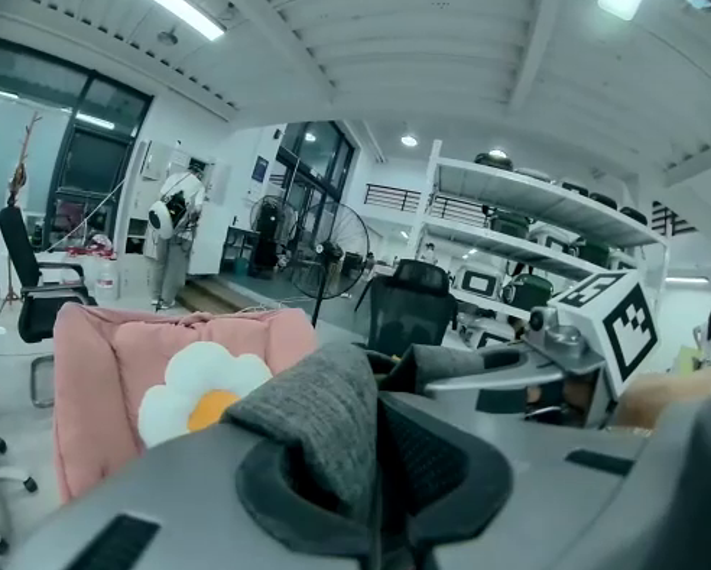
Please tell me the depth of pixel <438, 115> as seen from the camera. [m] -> 1.73 m
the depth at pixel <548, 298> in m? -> 1.20 m
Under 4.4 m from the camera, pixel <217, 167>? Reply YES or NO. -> YES
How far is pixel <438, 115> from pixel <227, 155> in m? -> 3.25 m
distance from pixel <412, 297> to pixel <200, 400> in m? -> 1.09 m
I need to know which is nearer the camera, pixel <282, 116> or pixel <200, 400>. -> pixel <200, 400>
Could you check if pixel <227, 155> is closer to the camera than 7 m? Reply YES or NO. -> YES
